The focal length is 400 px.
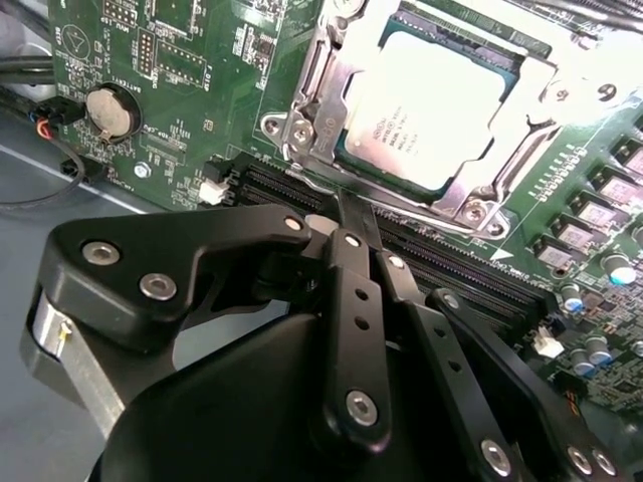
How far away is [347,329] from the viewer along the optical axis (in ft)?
0.267

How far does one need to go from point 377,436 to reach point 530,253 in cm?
12.2

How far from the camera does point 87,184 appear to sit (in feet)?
0.618

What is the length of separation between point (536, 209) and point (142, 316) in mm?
137

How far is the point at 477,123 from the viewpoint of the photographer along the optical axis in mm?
127

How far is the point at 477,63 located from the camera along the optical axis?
4.65 inches

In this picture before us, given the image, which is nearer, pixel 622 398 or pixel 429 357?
pixel 429 357

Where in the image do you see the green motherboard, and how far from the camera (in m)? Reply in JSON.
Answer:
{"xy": [181, 59], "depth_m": 0.149}

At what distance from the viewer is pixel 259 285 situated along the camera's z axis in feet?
0.373

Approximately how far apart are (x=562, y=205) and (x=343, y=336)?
0.356 ft

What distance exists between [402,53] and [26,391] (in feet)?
0.507

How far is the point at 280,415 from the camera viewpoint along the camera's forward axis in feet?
0.218

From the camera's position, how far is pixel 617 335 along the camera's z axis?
0.548 feet

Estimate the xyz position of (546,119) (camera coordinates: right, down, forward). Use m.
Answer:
(0.071, -0.037, 0.124)

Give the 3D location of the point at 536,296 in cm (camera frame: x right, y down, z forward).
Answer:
(8.8, 2.4, 16.2)

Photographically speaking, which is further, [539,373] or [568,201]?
[539,373]

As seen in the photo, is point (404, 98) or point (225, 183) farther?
point (225, 183)

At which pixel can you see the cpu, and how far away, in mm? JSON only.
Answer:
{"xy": [427, 114], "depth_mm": 129}

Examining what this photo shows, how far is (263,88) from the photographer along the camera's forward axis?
147 millimetres

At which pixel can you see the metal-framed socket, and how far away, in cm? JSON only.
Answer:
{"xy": [301, 127], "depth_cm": 14.4}
